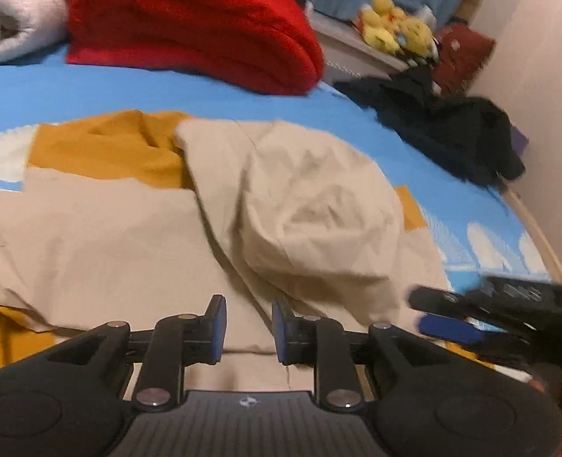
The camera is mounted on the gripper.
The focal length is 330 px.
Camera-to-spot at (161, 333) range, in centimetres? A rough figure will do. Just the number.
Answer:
9
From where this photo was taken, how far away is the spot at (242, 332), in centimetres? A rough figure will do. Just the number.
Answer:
26
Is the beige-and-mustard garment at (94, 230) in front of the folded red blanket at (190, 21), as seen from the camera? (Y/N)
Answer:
Y
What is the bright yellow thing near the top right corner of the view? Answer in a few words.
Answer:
A soft toy
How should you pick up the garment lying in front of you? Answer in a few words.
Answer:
Gently pinch a raised fold
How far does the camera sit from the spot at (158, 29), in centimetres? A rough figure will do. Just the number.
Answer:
50
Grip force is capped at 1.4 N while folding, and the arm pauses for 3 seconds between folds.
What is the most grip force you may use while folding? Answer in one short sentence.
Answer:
I may use at most 1.4 N of grip force.
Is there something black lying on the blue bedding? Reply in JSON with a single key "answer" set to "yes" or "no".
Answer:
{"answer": "yes"}
